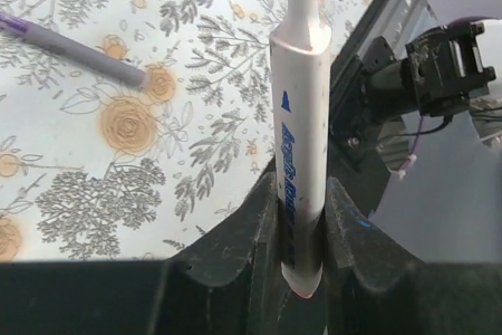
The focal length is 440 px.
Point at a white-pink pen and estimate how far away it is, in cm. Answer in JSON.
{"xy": [300, 38], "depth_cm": 8.2}
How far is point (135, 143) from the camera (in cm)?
30.2
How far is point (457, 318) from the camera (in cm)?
3.1
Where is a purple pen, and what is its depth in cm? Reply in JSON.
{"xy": [30, 32], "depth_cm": 26.1}
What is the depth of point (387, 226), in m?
0.507
